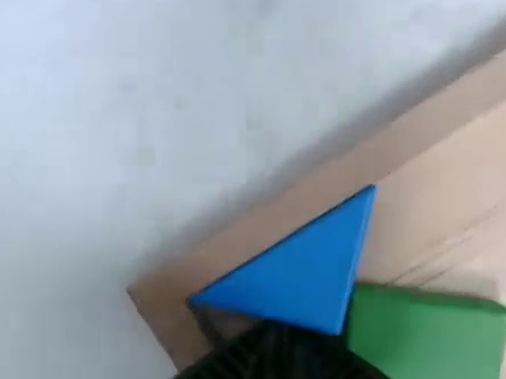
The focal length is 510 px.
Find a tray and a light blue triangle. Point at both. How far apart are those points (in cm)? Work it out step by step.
Tray: pixel (437, 137), depth: about 11.2 cm
Light blue triangle: pixel (289, 270), depth: about 11.5 cm
Difference in the image plane: about 4.4 cm
Depth difference = 11.5 - 11.2 = 0.3 cm
Total distance = sqrt(difference in the image plane^2 + depth difference^2) = sqrt(4.4^2 + 0.3^2) = 4.4 cm
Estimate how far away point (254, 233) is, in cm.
11.3
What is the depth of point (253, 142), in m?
0.117
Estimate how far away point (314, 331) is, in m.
0.121
